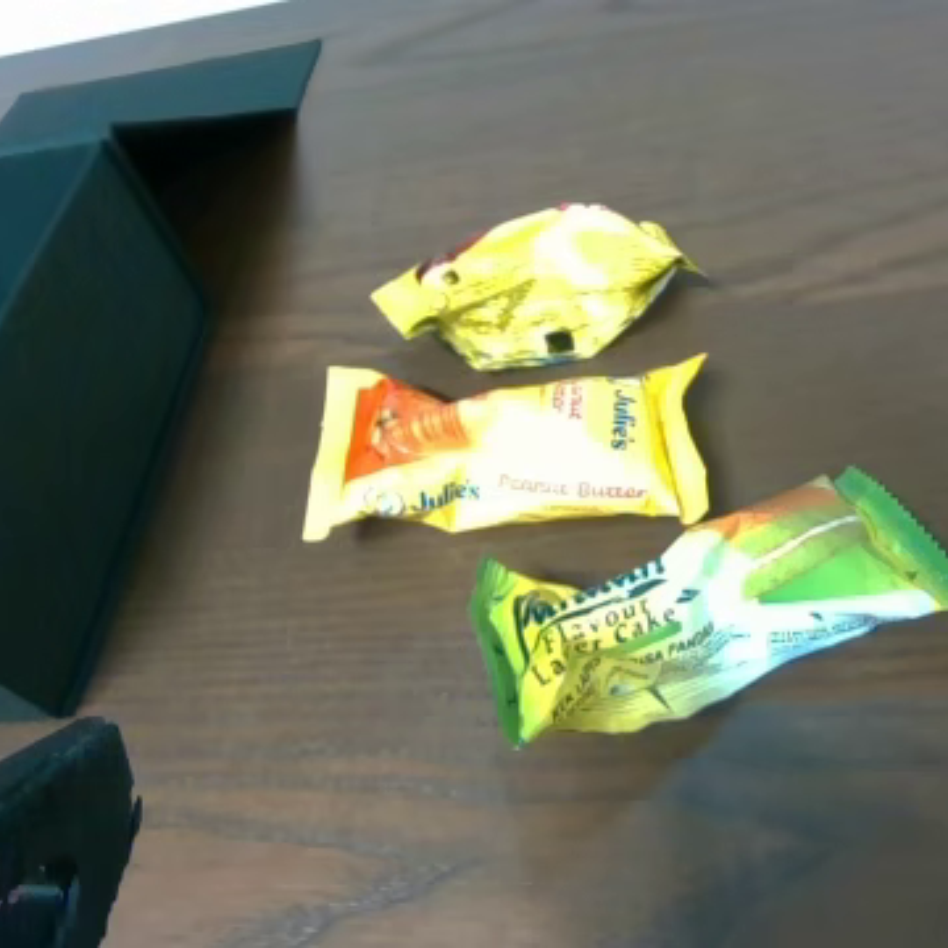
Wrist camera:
- If I'm looking into the lens and want the green packet @ (788,575) moved next to the yellow packet @ (559,448), do I move it to my right or left?
= right
- If crop_x is updated from the yellow packet @ (559,448)'s center x to the green packet @ (788,575)'s center x, does the crop move toward the right or left?
= right
